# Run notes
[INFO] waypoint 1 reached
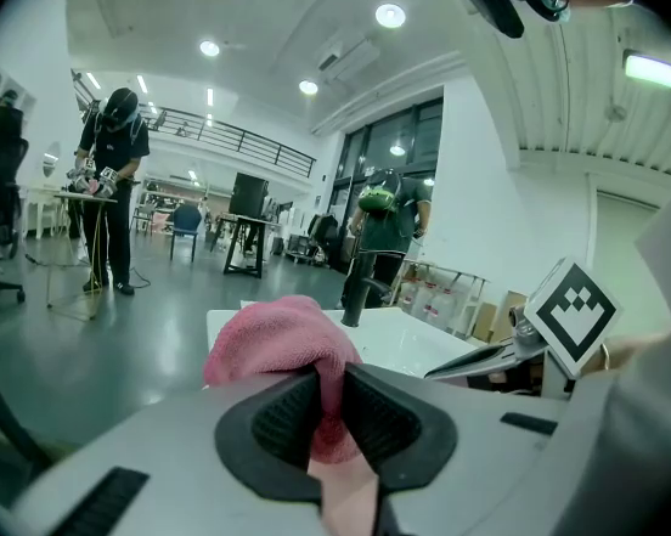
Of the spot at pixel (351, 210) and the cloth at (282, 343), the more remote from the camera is the spot at pixel (351, 210).
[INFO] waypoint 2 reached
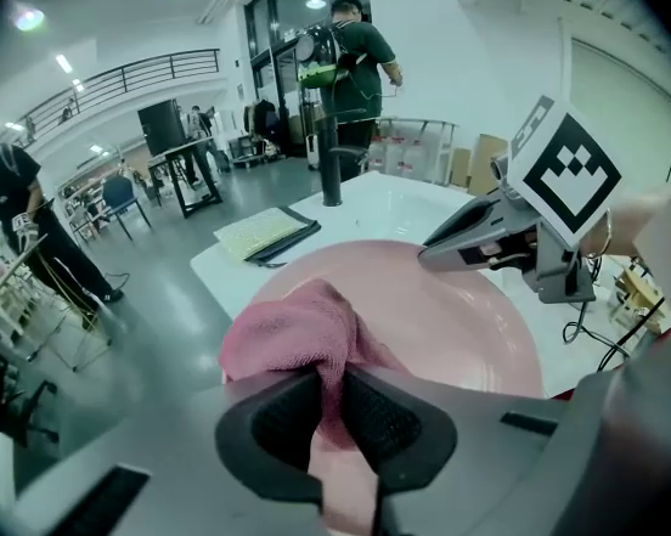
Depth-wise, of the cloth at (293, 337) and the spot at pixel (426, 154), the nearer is the cloth at (293, 337).
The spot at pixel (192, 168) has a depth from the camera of 2.43 meters.
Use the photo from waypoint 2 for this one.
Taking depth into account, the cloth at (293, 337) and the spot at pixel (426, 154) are 2.56 meters apart.
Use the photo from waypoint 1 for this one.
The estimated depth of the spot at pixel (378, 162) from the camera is 4.10 meters.
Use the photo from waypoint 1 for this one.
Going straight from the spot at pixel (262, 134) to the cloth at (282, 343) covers 6.10 meters.
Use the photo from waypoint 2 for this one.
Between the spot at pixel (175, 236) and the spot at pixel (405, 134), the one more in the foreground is the spot at pixel (175, 236).
